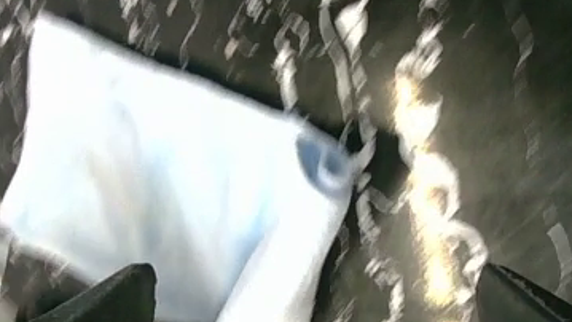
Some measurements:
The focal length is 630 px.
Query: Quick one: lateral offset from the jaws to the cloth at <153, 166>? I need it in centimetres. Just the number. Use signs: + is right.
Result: -10.6
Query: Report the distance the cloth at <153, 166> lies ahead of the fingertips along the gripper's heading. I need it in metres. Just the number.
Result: 0.194
